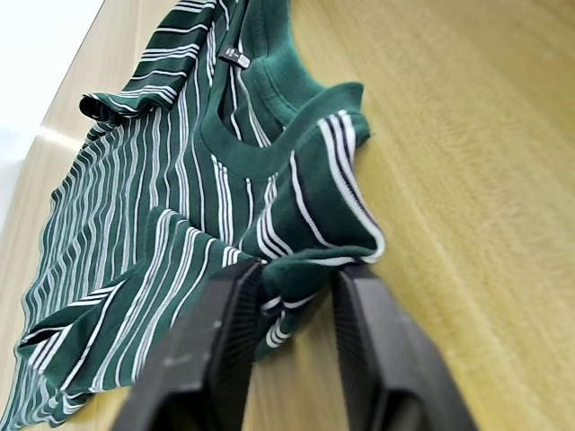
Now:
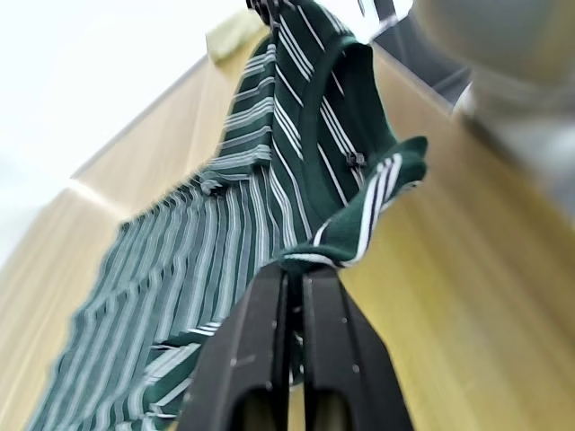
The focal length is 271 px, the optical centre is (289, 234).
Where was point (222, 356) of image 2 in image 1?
on the gripper
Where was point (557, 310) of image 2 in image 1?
out of view
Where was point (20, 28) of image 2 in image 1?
out of view
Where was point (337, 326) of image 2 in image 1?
on the gripper
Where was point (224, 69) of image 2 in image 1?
out of view
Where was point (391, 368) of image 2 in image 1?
on the gripper
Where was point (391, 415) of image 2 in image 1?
on the gripper
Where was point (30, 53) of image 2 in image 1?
out of view
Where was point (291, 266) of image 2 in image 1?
on the gripper
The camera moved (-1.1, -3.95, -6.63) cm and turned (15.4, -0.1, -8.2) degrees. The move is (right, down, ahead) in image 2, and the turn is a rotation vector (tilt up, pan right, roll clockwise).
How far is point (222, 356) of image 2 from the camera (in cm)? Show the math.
In image 1: it moves with the camera, so can't triangulate
Depth ≈ 5.8 cm
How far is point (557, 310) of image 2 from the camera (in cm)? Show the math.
In image 1: out of view, so can't triangulate
Depth ≈ 11.4 cm
